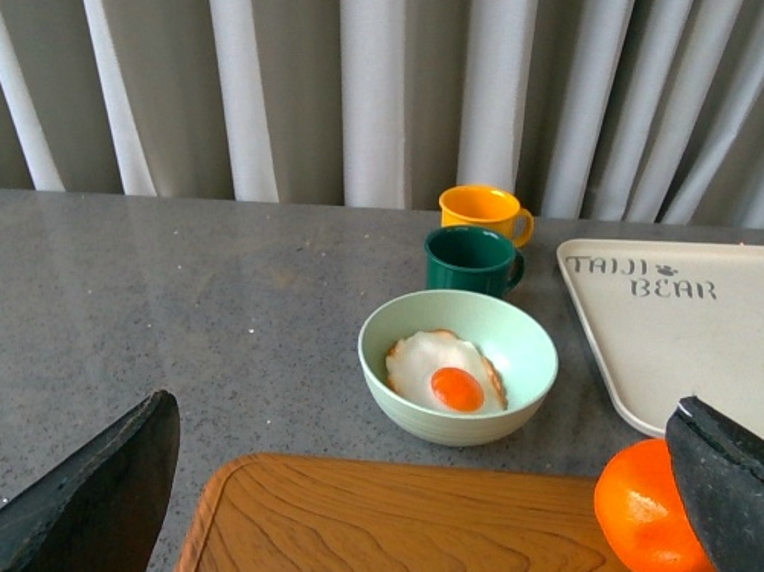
(1) Relative to the hand, does the orange @ <641, 511> fall on the left or right?
Options: left | right
Solution: right
(2) How far is it, along the gripper's heading, from the fingertips to the orange @ <641, 511>?
Options: 25.4 cm | 5.4 cm | 55.3 cm | 11.7 cm
Solution: 11.7 cm
(3) up or down in the picture so the gripper points at the orange @ <641, 511>
Options: up | down
Solution: down
